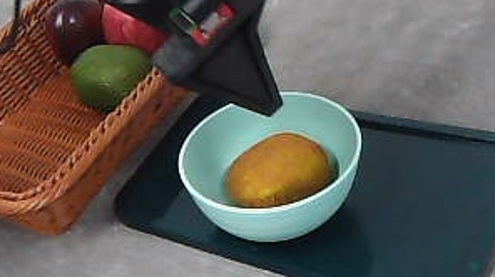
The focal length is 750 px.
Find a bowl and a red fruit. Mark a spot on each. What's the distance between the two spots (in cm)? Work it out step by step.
Bowl: at (229, 130), depth ≈ 53.7 cm
Red fruit: at (74, 19), depth ≈ 65.8 cm
Difference in the image plane ≈ 17.1 cm
Depth difference = 65.8 - 53.7 = 12.1 cm
Straight-line distance = sqrt(difference in the image plane^2 + depth difference^2) = sqrt(17.1^2 + 12.1^2) = 20.9 cm
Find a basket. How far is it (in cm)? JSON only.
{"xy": [4, 139], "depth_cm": 66.1}
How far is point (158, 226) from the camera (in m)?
0.550
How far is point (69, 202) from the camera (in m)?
0.556
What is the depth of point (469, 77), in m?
0.585
